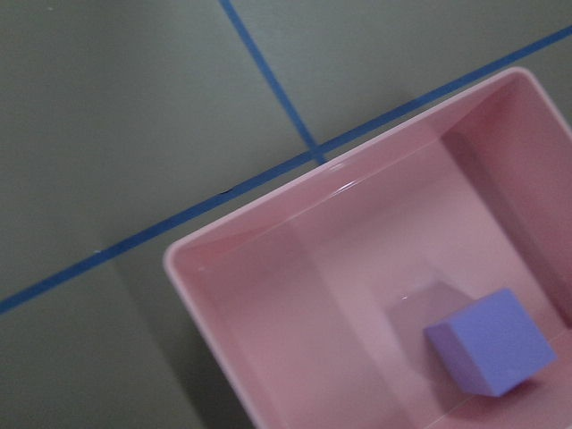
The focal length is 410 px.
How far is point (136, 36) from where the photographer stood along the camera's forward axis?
41.7 centimetres

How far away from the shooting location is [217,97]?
1.356ft

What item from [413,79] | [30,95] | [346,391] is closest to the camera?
[346,391]

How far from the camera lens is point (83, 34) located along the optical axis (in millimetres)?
412

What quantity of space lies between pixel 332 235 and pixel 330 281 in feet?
0.14

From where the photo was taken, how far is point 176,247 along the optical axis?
281 mm

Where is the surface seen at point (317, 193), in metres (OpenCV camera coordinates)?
(0.028, -0.020, 0.365)

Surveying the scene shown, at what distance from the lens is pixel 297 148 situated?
1.351 ft

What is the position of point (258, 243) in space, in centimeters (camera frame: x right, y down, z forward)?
(-2.5, 2.5, 38.7)

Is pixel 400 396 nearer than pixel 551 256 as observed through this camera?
Yes

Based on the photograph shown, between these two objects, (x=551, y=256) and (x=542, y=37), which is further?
(x=542, y=37)

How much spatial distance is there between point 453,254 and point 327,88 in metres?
0.21

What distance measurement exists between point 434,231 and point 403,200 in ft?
0.14

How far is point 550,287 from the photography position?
15.88 inches

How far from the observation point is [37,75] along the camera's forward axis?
400mm

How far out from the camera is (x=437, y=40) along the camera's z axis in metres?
0.45

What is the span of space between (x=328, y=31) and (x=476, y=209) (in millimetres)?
240

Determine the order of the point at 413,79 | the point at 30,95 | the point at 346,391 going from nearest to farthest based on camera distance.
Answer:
the point at 346,391, the point at 30,95, the point at 413,79

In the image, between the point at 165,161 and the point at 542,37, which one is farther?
the point at 542,37

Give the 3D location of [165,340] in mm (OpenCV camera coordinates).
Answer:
(-106, 110, 367)

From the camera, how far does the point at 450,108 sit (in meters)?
0.34

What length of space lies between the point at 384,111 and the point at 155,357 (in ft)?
1.06

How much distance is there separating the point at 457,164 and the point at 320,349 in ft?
0.75
